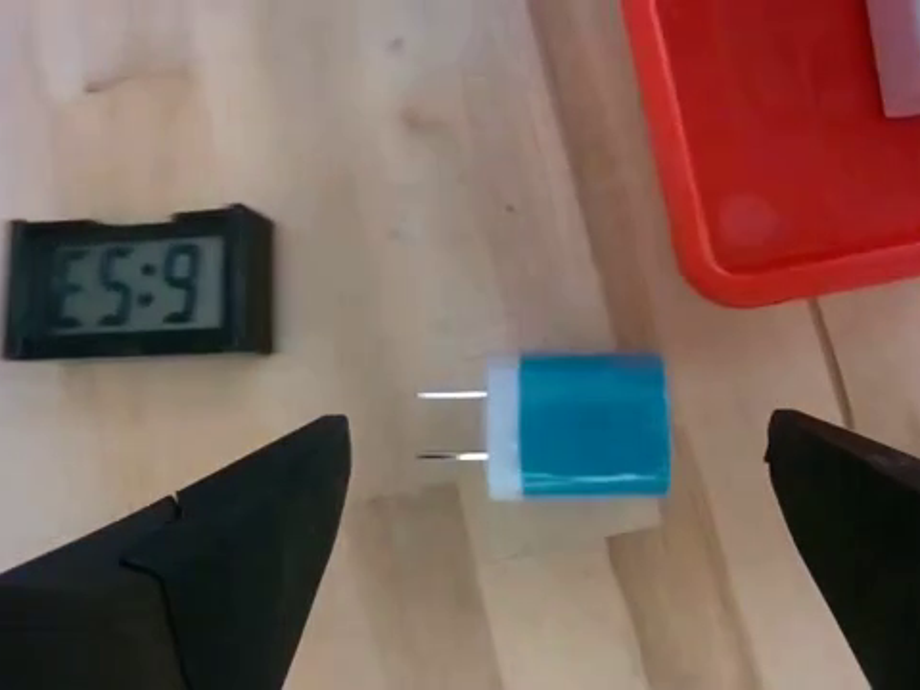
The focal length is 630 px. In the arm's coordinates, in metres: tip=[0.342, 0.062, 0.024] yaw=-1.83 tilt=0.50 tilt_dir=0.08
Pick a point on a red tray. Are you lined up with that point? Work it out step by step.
Red tray: at (830, 198)
Going straight down, the gripper lands at: (578, 442)
Offset right in the image ≈ 0.055 m
Offset up in the image ≈ 0.054 m
Image right, in the arm's axes = (cos(yaw), sin(yaw)) = (cos(-1.83), sin(-1.83)) = (-0.256, -0.967)
Image up, in the arm's axes = (-sin(yaw), cos(yaw)) = (0.967, -0.256)
Move = offset right × image right + offset up × image up = 0.055 × (-0.256, -0.967) + 0.054 × (0.967, -0.256) = (0.038, -0.067) m
Goal = tip + move = (0.342, 0.062) + (0.038, -0.067) = (0.380, -0.005) m
Length of the move = √(0.038² + (-0.067)²) = 0.077 m
Lined up (within 0.02 m)? 0.077 ≥ 0.02, so no
